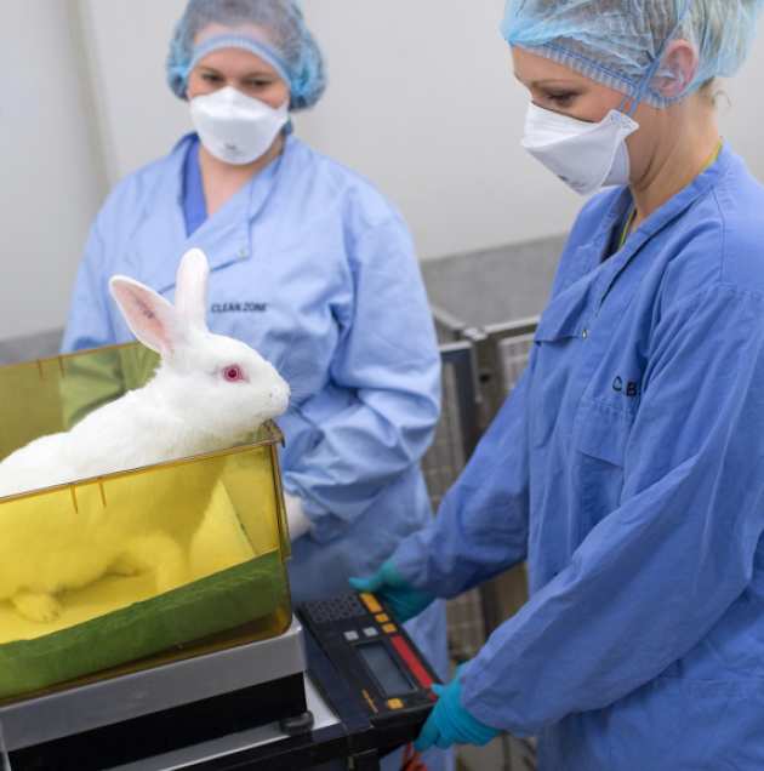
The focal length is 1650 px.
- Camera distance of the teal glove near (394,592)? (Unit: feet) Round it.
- Approx. 7ft.
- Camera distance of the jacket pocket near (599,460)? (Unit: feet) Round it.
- Approx. 6ft.
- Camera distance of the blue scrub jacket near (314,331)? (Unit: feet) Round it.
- Approx. 7ft.
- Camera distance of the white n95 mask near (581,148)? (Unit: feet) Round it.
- Approx. 6ft.
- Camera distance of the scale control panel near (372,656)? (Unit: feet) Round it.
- Approx. 6ft.
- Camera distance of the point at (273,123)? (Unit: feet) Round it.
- Approx. 7ft.
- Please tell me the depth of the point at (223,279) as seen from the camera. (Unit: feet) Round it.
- Approx. 7ft.
